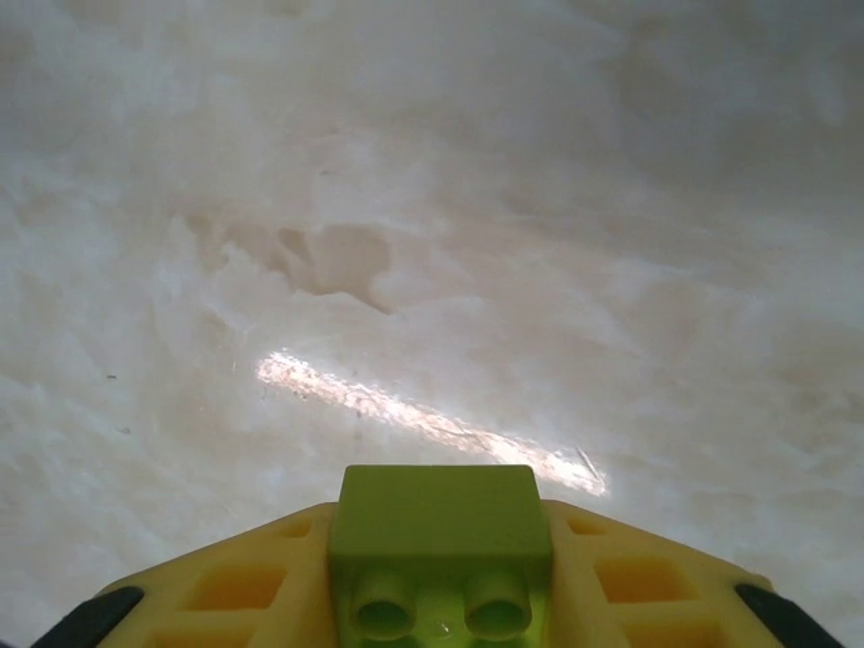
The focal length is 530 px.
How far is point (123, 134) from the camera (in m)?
0.182
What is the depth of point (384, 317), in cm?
18.2
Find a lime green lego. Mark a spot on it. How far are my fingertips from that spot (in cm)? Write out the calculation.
Where the fingertips would meet: pixel (435, 530), depth ~ 9.3 cm
Lime green lego: pixel (442, 547), depth ~ 7.5 cm
Ahead = object depth - fingertip depth = 7.5 - 9.3 = -1.8 cm
Right of the fingertips ~ 0.1 cm
Down from the fingertips ~ -0.4 cm
Total distance = sqrt(ahead**2 + right**2 + down**2) = sqrt((-1.8)**2 + 0.1**2 + (-0.4)**2) = 1.8 cm
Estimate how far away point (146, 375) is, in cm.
21.4
